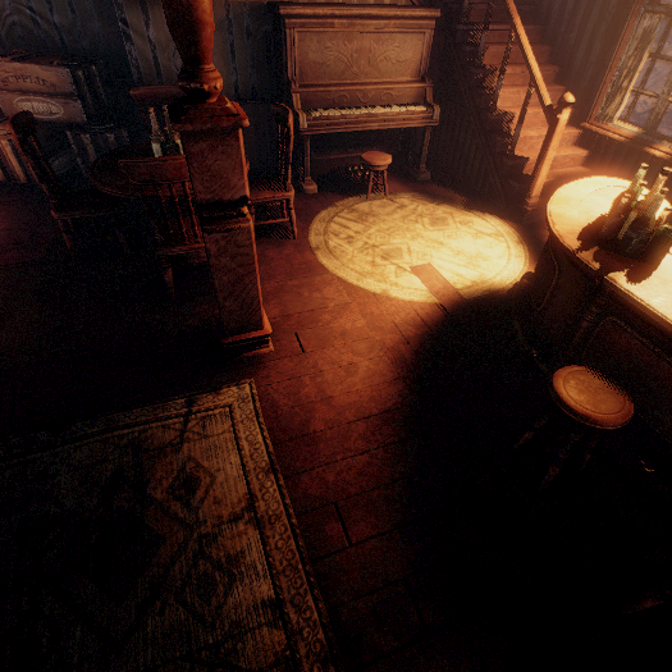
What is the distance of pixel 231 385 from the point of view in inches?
115

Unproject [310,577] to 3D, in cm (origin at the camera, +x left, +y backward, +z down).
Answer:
(13, -201, 121)

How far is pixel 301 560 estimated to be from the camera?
81.7 inches

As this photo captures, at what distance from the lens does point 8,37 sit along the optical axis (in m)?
5.31

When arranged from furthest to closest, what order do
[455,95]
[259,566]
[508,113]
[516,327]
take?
[455,95] → [508,113] → [516,327] → [259,566]

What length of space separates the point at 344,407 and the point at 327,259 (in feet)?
6.22

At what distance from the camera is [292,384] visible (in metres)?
2.98

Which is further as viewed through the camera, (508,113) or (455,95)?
(455,95)

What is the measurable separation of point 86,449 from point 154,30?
4.71 metres

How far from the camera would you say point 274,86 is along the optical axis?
5.49m

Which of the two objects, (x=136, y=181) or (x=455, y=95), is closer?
(x=136, y=181)

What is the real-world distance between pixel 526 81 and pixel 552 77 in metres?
0.42

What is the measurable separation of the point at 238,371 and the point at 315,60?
402cm

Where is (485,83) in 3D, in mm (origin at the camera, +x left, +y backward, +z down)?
(-1935, -5327, -3237)

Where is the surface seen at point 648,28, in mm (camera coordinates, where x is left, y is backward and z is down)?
(-3382, -4446, -3313)

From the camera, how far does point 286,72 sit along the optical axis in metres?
4.96

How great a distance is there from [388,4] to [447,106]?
4.77 feet

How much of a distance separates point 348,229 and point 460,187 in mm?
2093

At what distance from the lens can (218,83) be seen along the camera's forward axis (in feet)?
6.86

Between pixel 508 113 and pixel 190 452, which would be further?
pixel 508 113

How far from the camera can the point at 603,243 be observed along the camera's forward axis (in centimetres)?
267

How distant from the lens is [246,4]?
4.86 meters

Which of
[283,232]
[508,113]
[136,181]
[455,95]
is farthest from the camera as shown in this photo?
[455,95]
